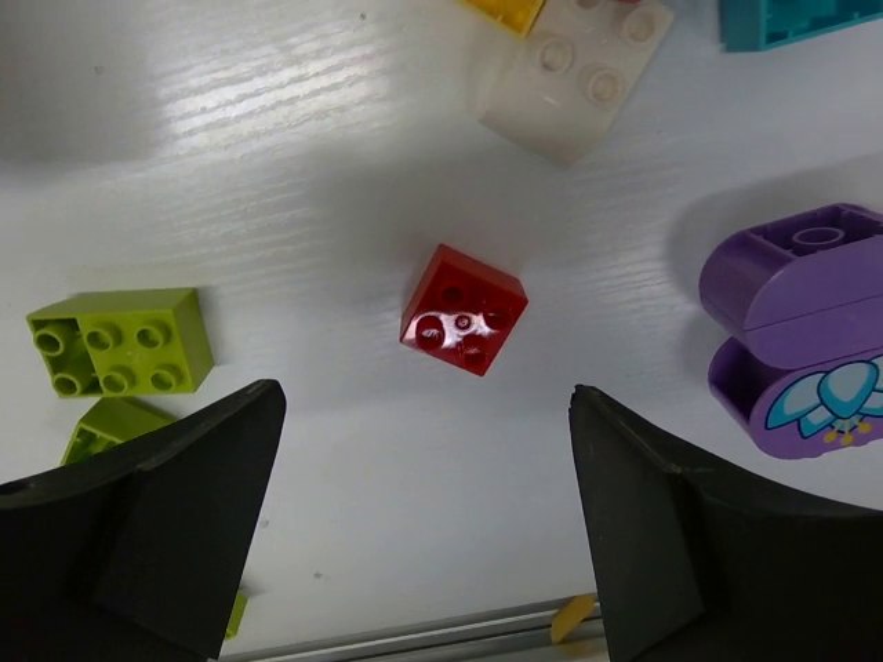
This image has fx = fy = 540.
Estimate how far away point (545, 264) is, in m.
0.187
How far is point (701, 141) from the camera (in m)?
0.170
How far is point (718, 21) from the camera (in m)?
0.155
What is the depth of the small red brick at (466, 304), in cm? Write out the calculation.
True size ≈ 3.5 cm
Edges: (440, 358), (487, 264)
Apparent size = √((487 - 440)² + (358 - 264)²) = 105 px
Distance = focal length × true size / apparent size = 540 × 3.5 / 105 = 18.0 cm
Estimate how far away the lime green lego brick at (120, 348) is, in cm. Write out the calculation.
True size ≈ 3.5 cm
Edges: (118, 291), (123, 394)
Apparent size = √((123 - 118)² + (394 - 291)²) = 103 px
Distance = focal length × true size / apparent size = 540 × 3.5 / 103 = 18.3 cm
